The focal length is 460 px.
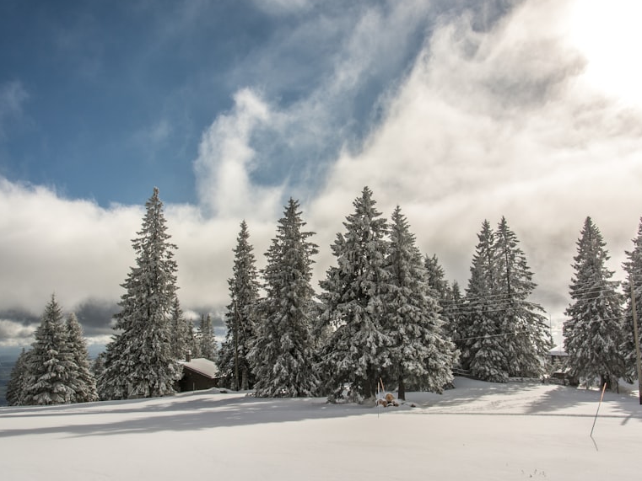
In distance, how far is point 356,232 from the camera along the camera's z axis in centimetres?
3019

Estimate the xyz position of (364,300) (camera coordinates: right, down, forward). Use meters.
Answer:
(2.83, 3.88, 29.59)

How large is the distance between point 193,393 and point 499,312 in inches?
1205

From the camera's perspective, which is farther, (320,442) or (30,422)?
(30,422)

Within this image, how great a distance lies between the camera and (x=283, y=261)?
35172 millimetres

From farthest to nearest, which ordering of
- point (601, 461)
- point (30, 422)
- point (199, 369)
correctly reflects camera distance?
point (199, 369), point (30, 422), point (601, 461)

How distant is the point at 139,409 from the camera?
88.4 ft

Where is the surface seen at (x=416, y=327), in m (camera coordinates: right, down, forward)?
(6.22, 5.69, 29.90)

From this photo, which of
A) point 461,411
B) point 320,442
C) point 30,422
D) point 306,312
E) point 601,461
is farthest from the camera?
point 306,312

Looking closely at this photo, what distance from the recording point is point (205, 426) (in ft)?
58.7

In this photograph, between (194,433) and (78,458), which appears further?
(194,433)

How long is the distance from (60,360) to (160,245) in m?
17.7

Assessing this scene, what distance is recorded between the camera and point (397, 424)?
17897 mm

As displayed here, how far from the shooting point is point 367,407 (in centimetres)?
2645

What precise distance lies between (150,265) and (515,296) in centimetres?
3515

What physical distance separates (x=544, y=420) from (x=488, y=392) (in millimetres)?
21989

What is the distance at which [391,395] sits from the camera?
86.7ft

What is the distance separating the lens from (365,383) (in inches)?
1127

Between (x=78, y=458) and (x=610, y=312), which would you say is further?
(x=610, y=312)

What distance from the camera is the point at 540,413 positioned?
23.0m

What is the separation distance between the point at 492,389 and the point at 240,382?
24.7 meters

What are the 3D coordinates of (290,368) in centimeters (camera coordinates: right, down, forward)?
(-220, 937, 3349)

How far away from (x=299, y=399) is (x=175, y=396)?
1213cm
